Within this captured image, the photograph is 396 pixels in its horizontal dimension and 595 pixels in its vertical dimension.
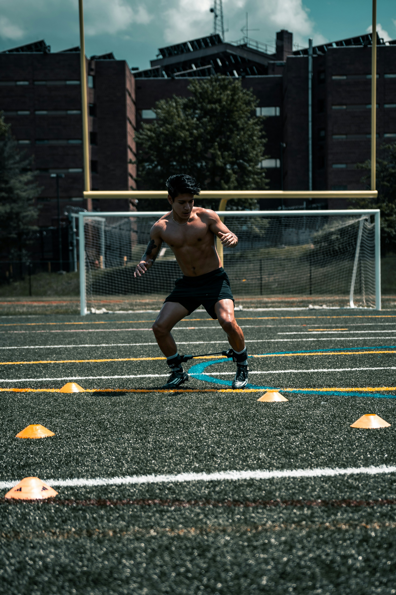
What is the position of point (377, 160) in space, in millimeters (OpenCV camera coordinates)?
(10576, -8028, 31547)

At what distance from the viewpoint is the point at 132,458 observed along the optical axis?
301cm

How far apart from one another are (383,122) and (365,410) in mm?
46955

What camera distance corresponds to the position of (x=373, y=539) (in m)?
2.01

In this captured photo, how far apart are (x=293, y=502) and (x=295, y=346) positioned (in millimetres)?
5276

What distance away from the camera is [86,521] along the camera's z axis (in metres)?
2.24

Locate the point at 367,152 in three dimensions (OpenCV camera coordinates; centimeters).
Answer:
(1421, -1219, 4503)

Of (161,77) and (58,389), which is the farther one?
(161,77)

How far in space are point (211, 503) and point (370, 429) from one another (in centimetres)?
150

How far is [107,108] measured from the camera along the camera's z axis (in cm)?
4572

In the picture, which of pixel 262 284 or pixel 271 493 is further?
pixel 262 284

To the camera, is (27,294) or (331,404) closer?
(331,404)

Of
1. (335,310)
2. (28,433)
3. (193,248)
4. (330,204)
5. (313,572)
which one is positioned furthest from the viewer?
(330,204)

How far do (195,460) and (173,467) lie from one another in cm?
15

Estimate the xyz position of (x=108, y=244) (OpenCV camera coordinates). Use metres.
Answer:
(-3.13, -1.85, 18.72)

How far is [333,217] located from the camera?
27750 millimetres

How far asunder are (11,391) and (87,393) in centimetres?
76

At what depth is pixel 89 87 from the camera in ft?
148

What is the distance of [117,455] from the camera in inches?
121

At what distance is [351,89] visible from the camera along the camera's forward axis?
4488 cm

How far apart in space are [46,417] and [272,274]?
21.1 m

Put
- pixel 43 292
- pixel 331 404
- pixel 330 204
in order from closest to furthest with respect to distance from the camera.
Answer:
pixel 331 404 → pixel 43 292 → pixel 330 204

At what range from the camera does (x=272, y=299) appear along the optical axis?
774 inches
